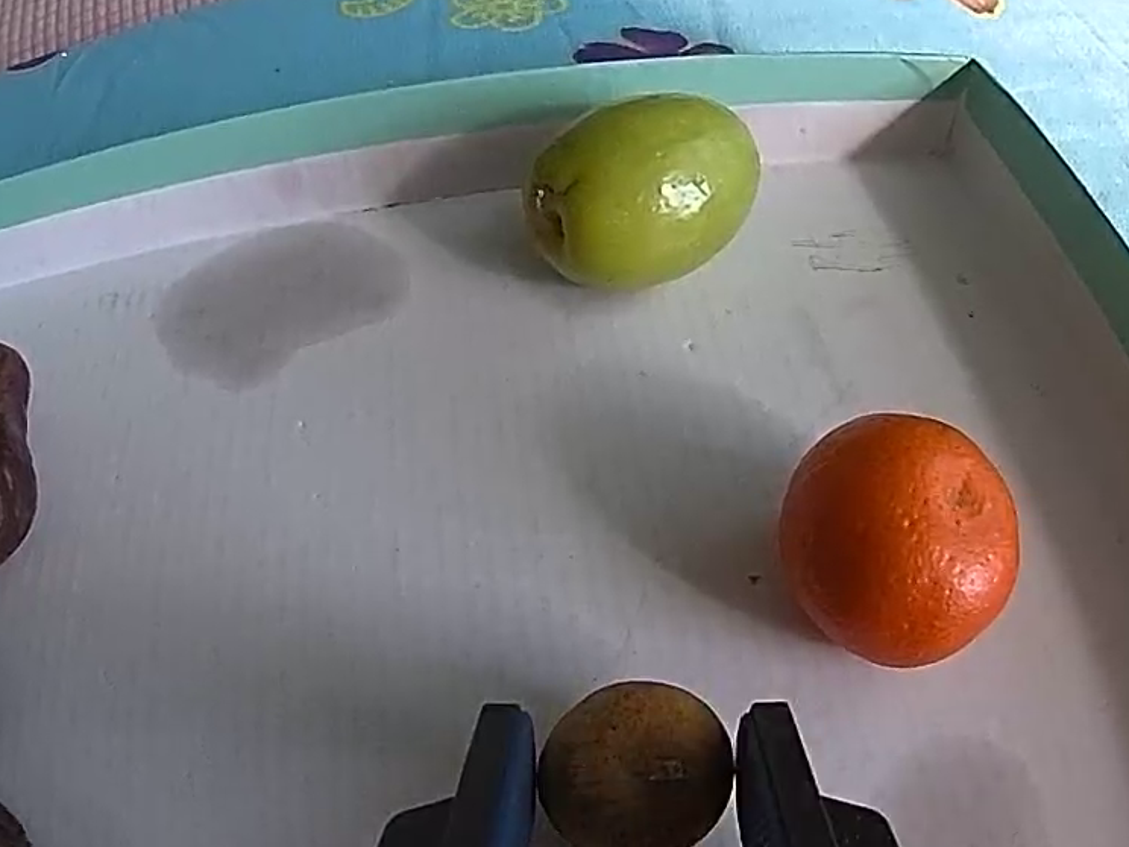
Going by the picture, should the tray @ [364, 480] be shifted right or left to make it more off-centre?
left
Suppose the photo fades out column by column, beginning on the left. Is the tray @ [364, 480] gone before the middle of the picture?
yes
